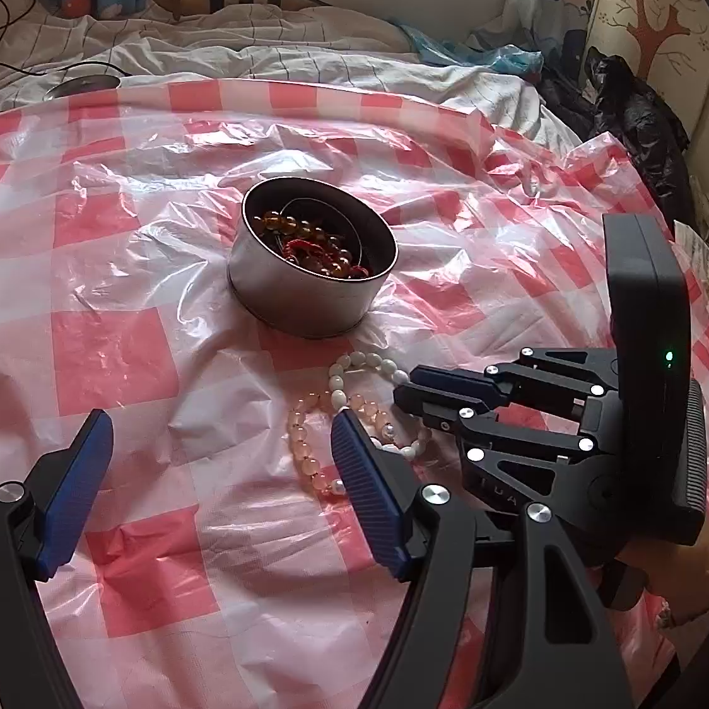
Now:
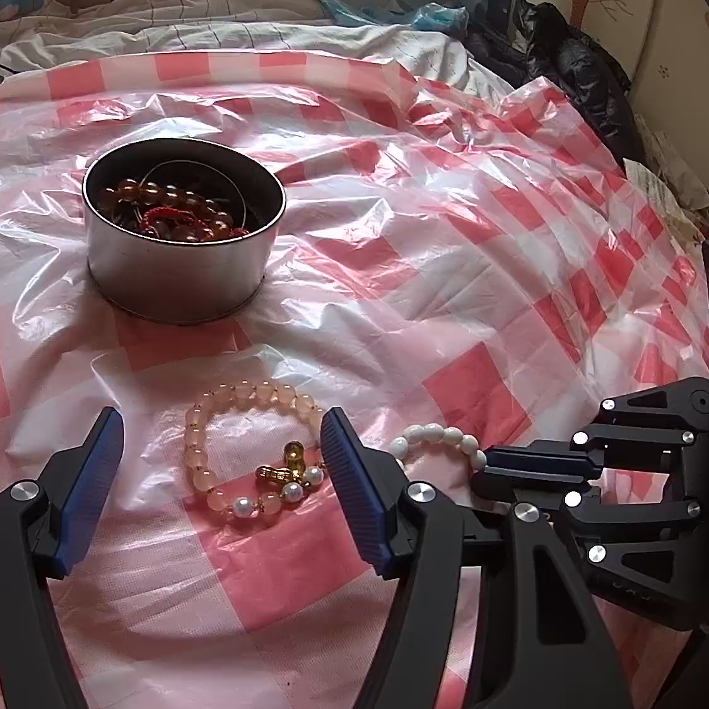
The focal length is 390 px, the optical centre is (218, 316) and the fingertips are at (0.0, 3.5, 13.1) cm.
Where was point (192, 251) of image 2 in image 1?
[331, 284]
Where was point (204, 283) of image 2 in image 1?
[333, 309]
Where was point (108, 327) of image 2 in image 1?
[252, 332]
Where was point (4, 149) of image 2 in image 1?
[142, 157]
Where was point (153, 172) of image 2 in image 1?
[289, 206]
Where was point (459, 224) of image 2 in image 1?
[521, 278]
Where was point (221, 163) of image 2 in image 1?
[343, 206]
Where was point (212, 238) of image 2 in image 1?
[341, 272]
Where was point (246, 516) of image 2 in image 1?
[340, 493]
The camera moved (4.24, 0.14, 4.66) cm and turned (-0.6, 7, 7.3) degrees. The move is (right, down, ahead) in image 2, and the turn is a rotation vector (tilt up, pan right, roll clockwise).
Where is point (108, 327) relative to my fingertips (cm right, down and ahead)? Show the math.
Match in image 1: (252, 332)
Lens distortion: small
With the camera's turn undone = (252, 332) rotated by (0.6, -7, -7.3) degrees = (206, 326)
Parallax in x = 206 - 108 = 98 px
Pixels from centre = 206 - 218 = -12 px
Depth = (focal length * move right - pixels from centre * move ahead) / parallax = (390 * 4.24 - (-12) * 4.66) / 98 = (1653.6 - (-55.92)) / 98 = 1709.52 / 98 = 17.4 cm
Right of the camera: about -5.1 cm
Down from the camera: about 0.5 cm
Offset = (right, down, depth) - fingertips = (-5.1, 0.5, 17.4) - (0.0, 3.5, 13.1) = (-5.1, -3.0, 4.3) cm
Would closing now pinch that exact spot? no
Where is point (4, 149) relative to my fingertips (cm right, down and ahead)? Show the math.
Match in image 1: (142, 157)
Lens distortion: too large to triangulate
Depth by eye: about 23.4 cm
Right of the camera: about -15.7 cm
Down from the camera: about -12.2 cm
Offset = (right, down, depth) - fingertips = (-15.7, -12.2, 23.4) - (0.0, 3.5, 13.1) = (-15.7, -15.7, 10.3) cm
Would closing now pinch that exact spot? no
